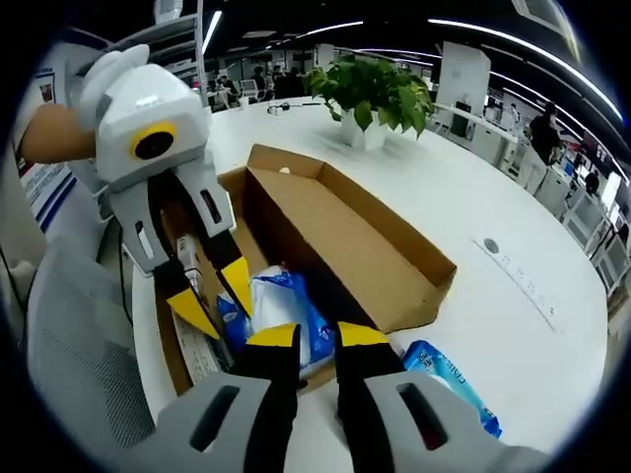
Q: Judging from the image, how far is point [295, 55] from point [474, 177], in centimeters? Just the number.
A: 647.1
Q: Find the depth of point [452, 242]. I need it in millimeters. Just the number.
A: 308
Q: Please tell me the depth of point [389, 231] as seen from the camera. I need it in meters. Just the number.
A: 0.288
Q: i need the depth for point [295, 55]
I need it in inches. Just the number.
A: 174.1
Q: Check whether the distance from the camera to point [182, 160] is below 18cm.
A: yes
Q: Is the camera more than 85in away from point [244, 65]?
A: yes
